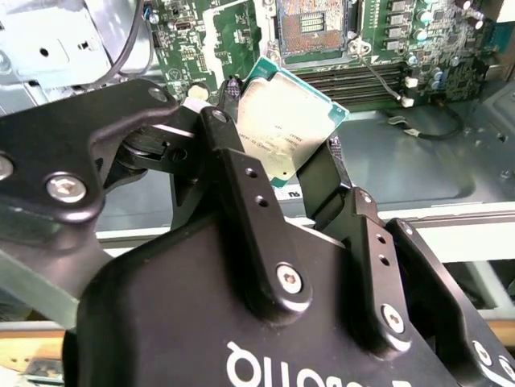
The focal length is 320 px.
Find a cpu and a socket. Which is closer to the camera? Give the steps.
Cpu: at (286, 128), depth ≈ 14.7 cm
Socket: at (313, 24), depth ≈ 26.6 cm
Depths: 14.7 < 26.6
Answer: cpu
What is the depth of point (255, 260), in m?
0.067
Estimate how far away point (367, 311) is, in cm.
7.4
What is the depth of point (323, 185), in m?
0.144
